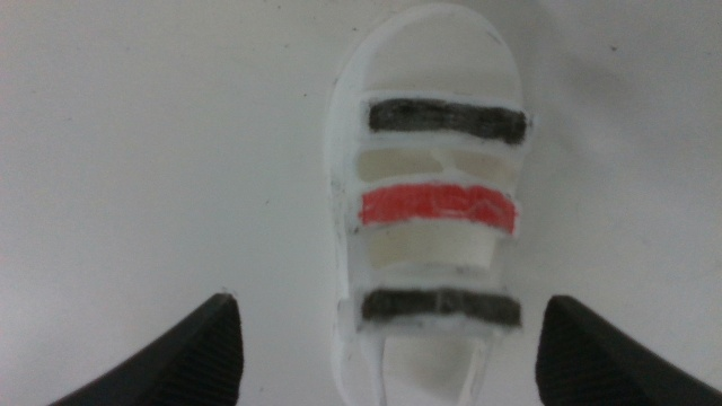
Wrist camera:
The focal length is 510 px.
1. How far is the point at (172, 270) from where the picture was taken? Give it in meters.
About 0.160 m.
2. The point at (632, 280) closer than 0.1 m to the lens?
No.
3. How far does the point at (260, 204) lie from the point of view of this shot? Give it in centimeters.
15.8 cm from the camera.
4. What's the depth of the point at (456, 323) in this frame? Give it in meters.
It's roughly 0.114 m from the lens.
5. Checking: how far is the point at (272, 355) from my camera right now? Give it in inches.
Around 6.8 in.
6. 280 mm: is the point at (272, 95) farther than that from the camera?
No.
